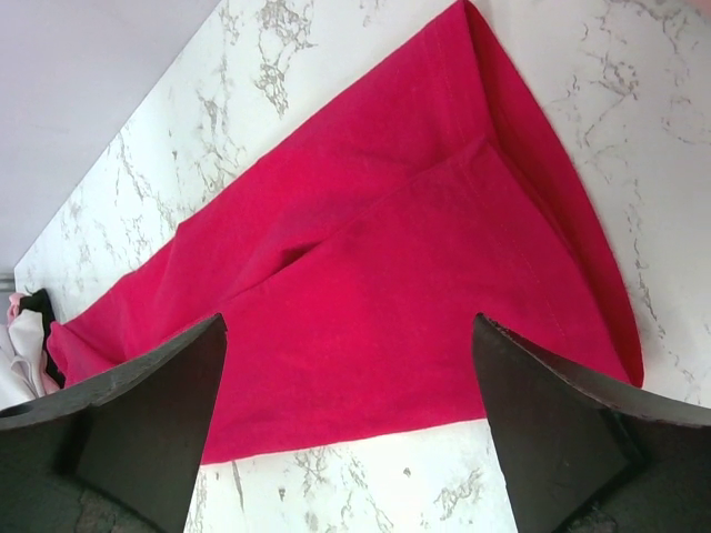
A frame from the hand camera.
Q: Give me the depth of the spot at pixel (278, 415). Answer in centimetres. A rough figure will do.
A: 31 centimeters
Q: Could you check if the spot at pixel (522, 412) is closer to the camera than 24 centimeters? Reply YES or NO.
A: YES
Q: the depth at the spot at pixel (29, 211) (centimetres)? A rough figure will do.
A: 61 centimeters
